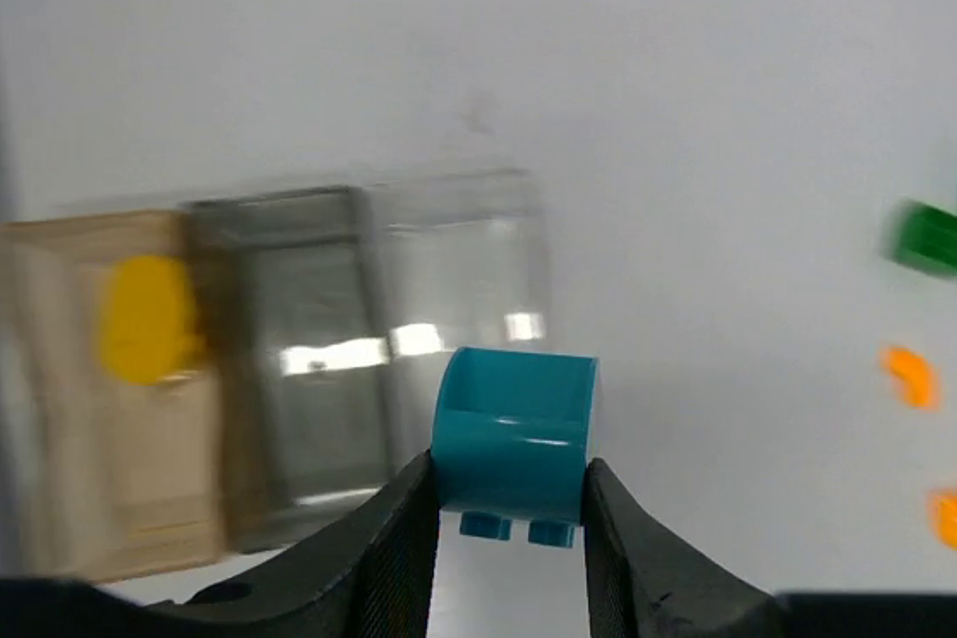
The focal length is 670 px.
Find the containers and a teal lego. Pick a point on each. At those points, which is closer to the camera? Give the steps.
Containers: at (300, 438), depth ≈ 36.7 cm
Teal lego: at (515, 426), depth ≈ 13.7 cm
Comparison: 13.7 < 36.7
Closer: teal lego
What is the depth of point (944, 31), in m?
0.419
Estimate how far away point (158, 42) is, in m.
0.356
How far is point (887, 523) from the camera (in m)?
0.417
